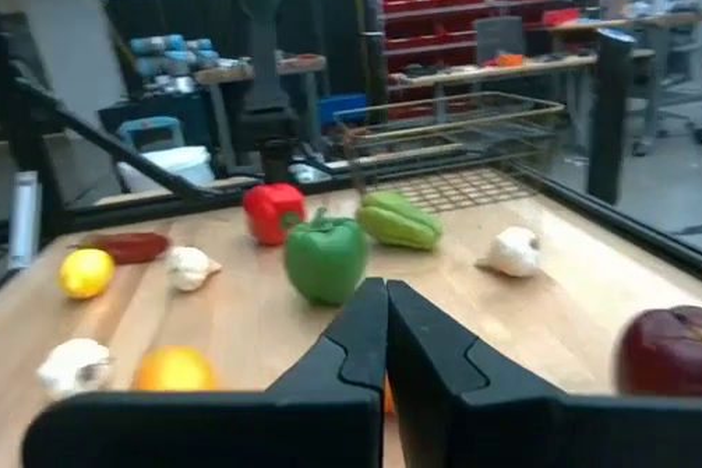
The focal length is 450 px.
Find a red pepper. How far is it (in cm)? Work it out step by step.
Position in the image: (274, 201)
Endpoints: (271, 185), (279, 243)
Size in the image = sqrt((279 - 271)^2 + (243 - 185)^2) = 59 px
Actual size: about 7.4 cm
Distance = focal length * actual size / size in the image = 450 * 7.4 / 59 = 56.4 cm
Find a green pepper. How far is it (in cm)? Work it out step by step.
Position in the image: (394, 221)
Endpoints: (362, 201), (434, 245)
Size in the image = sqrt((434 - 362)^2 + (245 - 201)^2) = 84 px
Actual size: about 9.6 cm
Distance = focal length * actual size / size in the image = 450 * 9.6 / 84 = 51.4 cm
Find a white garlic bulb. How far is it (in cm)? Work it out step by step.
Position in the image: (512, 256)
Endpoints: (492, 244), (539, 258)
Size in the image = sqrt((539 - 492)^2 + (258 - 244)^2) = 49 px
Actual size: about 4.4 cm
Distance = focal length * actual size / size in the image = 450 * 4.4 / 49 = 40.4 cm
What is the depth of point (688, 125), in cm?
375.5
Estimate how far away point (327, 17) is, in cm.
401.6
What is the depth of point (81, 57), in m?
4.378
